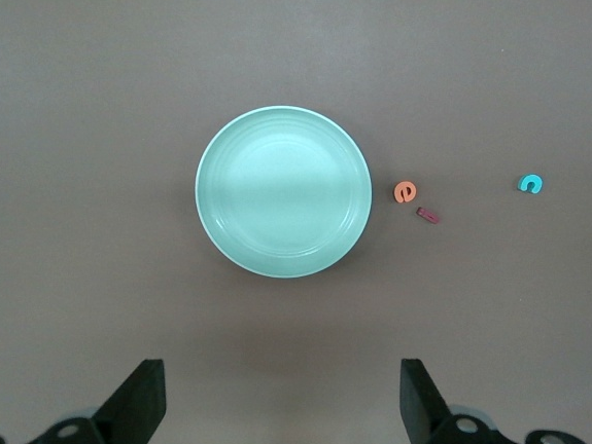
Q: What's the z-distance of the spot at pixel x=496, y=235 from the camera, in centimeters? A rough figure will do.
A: 48 cm
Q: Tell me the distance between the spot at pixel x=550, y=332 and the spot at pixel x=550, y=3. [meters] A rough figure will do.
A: 0.40 m
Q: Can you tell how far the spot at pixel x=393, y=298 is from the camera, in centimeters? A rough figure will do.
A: 50 cm
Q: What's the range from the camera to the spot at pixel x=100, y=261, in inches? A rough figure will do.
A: 20 in
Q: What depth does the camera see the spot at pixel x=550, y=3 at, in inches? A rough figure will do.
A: 16 in
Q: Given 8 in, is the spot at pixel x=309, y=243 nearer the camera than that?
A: no
